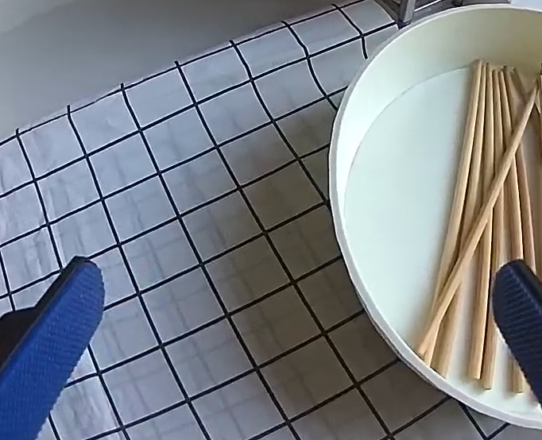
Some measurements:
How far is pixel column 242, row 37 from me, looking through this camera, in centimeters?
Around 36.7 cm.
What is the depth value of pixel column 284, row 144, in centimeters?
Roughly 35.3 cm.
pixel column 149, row 139 or pixel column 464, row 214 nearer to camera
pixel column 464, row 214
Depth estimate for pixel column 150, row 142, please. Use centimeters.
It's roughly 35.8 cm from the lens.
Estimate depth: pixel column 457, row 151. Use centimeters.
Somewhere near 31.4 cm.
What depth would a depth sensor at the camera report for pixel column 233, row 201, in centimeters?
Pixel column 233, row 201 sits about 33.8 cm away.
how far pixel column 284, row 144 from pixel column 149, row 139
Use centimeters.
Straight line: 10.3 cm.
Not the pixel distance, the real one: how far is pixel column 242, row 37 from pixel column 233, row 201, in centimeters?
About 13.5 cm apart.
